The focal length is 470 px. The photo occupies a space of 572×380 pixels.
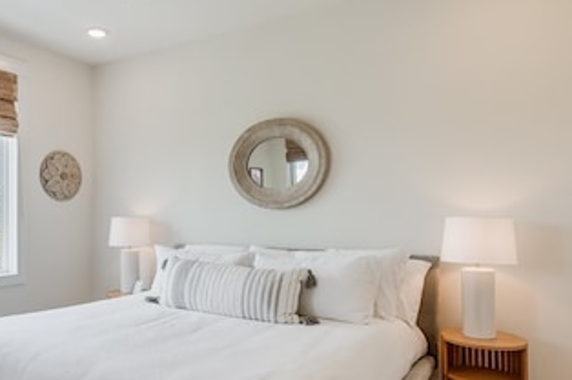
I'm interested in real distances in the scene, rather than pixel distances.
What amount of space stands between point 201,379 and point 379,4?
284cm

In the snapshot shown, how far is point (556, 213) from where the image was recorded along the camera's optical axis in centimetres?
298

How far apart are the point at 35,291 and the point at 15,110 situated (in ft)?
5.26

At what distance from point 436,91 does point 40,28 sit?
9.91 feet

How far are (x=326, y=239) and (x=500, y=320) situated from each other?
1164mm

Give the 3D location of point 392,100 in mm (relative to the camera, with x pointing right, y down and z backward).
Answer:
(674, -587, -3390)

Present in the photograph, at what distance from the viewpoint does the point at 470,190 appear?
3.15m

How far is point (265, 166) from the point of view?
3.74 metres

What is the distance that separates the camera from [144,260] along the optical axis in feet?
12.9

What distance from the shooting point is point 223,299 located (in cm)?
268

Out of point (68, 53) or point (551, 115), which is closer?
point (551, 115)

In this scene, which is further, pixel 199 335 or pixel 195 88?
pixel 195 88

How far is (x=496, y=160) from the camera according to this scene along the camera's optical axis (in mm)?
3112

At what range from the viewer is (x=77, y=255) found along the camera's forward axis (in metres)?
4.31

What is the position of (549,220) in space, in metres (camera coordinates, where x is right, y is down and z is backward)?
(1.46, 0.19, -2.99)

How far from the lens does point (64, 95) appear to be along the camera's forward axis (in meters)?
4.27

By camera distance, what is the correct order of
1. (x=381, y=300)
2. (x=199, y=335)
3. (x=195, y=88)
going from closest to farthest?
1. (x=199, y=335)
2. (x=381, y=300)
3. (x=195, y=88)

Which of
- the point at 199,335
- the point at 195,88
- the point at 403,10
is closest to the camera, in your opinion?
the point at 199,335

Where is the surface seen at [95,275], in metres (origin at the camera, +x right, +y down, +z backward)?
(-1.94, 0.87, -4.46)

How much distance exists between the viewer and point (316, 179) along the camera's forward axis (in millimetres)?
3504

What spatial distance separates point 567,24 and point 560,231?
117 centimetres

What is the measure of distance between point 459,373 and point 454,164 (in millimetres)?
1262

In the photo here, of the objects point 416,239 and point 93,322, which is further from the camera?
point 416,239
